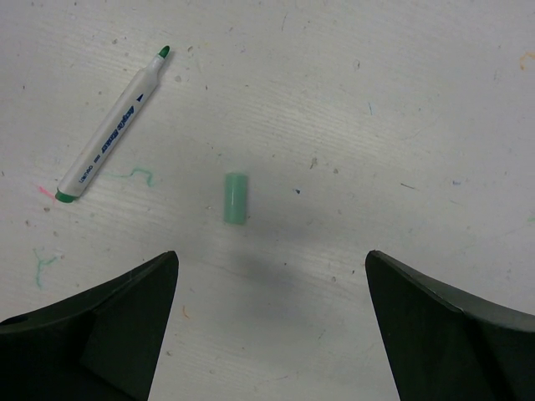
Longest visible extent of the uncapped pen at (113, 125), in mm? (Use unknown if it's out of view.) Looks like 111 mm.
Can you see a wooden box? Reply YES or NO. NO
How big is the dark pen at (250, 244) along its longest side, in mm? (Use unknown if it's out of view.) unknown
